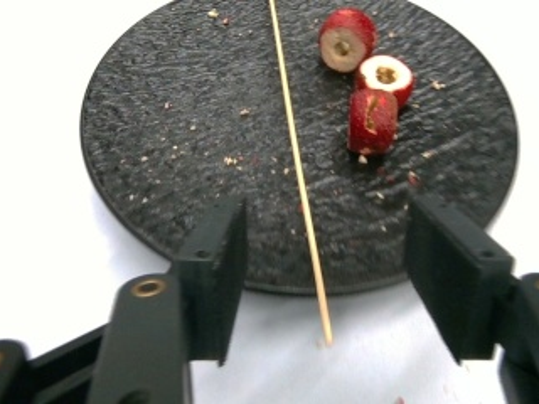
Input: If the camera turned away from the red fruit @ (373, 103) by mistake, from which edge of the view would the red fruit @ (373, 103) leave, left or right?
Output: right
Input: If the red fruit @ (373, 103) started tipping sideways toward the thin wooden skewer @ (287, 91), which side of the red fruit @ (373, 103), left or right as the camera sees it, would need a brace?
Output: left
